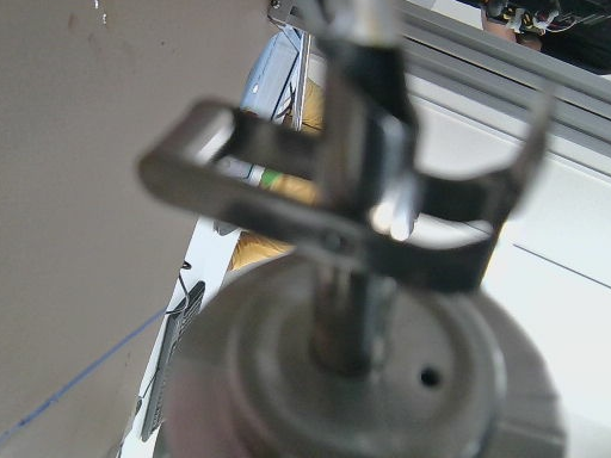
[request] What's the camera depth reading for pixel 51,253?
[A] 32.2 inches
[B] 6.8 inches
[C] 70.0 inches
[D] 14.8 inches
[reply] [D]
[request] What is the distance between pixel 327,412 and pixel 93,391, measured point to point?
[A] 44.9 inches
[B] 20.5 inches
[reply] [B]
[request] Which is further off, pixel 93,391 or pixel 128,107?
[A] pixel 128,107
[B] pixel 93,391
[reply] [B]
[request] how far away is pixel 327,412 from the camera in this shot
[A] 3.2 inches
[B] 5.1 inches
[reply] [B]
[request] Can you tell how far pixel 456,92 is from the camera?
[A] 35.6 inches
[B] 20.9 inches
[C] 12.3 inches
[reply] [B]
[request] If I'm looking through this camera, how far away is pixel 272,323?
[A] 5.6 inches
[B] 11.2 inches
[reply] [A]
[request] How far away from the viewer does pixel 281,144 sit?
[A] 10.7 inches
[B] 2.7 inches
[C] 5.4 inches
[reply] [C]
